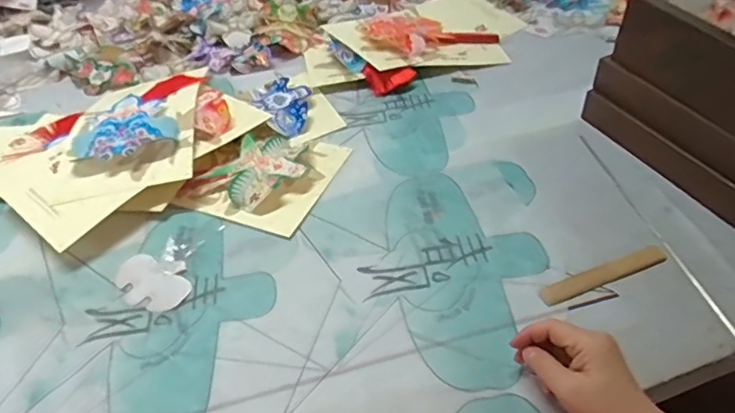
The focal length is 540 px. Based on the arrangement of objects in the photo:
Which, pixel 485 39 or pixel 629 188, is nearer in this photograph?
pixel 629 188

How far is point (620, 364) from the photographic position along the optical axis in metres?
0.435

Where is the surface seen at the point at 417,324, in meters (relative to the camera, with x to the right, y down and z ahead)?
(0.050, 0.116, 0.536)

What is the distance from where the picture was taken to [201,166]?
0.754 meters

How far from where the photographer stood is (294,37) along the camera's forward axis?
94.1 cm

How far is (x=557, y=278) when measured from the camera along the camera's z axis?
0.560 metres

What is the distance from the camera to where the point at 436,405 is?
480 mm

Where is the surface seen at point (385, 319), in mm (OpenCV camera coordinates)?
(18, 112, 542)

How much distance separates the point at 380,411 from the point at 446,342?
0.091 metres

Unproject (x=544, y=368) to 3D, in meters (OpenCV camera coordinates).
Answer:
(0.147, 0.135, 0.453)

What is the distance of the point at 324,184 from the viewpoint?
27.15 inches

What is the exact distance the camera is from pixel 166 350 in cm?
54.3

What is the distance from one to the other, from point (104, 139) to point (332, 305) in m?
0.375

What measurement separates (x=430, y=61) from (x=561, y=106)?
218mm

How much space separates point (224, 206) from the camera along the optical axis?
2.217 feet

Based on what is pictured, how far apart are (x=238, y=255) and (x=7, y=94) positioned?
614mm

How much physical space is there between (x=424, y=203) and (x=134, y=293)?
343 mm

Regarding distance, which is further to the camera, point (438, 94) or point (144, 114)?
point (438, 94)

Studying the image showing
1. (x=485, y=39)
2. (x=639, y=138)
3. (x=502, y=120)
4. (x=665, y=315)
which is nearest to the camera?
(x=665, y=315)

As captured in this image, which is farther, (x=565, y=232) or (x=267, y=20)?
(x=267, y=20)

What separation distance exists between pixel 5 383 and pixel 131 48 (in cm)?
61.8

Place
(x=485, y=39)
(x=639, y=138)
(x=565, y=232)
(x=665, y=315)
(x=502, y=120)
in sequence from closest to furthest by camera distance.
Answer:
(x=665, y=315), (x=565, y=232), (x=639, y=138), (x=502, y=120), (x=485, y=39)

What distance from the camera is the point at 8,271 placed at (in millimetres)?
634
